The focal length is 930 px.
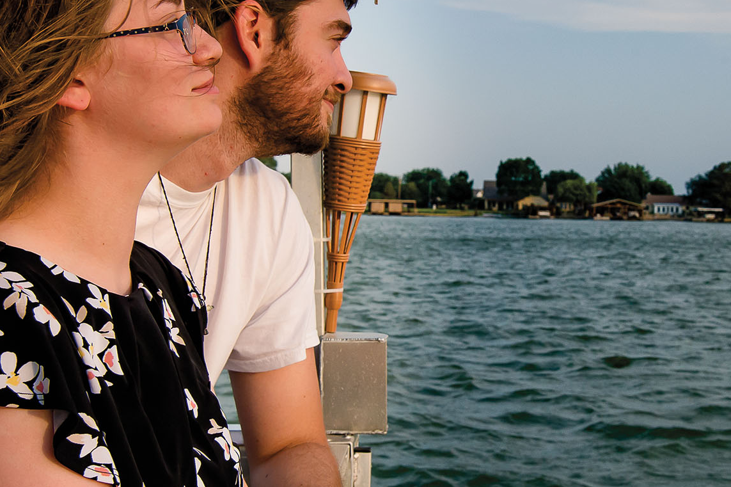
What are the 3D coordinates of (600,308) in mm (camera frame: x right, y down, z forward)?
(5336, 1491, 20737)

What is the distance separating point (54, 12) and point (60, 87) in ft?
0.31

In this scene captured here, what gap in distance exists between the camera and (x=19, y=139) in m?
1.14

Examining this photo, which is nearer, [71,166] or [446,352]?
[71,166]

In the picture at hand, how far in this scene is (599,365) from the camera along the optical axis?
1297 cm

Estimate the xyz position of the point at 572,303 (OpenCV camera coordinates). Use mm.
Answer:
(4948, 1442, 21837)

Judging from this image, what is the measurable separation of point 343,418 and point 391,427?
20.4 ft

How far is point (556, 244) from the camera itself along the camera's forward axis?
178 ft

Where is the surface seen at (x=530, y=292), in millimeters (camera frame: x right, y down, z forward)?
(4420, 1305, 24572)

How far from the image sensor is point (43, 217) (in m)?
1.14

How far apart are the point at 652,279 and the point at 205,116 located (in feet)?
99.0

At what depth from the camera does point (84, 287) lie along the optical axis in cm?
113

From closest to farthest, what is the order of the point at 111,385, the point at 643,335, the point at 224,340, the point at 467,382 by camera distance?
the point at 111,385
the point at 224,340
the point at 467,382
the point at 643,335

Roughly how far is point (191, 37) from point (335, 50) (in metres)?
1.06

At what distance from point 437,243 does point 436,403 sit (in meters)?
42.7

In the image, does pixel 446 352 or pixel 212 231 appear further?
pixel 446 352

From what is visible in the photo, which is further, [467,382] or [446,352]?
[446,352]

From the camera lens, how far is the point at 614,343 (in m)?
15.2

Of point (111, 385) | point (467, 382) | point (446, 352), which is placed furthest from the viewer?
point (446, 352)

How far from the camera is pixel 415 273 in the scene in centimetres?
2992

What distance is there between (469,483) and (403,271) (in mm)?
23276

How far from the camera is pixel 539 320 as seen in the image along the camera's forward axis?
1833 cm

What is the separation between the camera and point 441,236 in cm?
6299
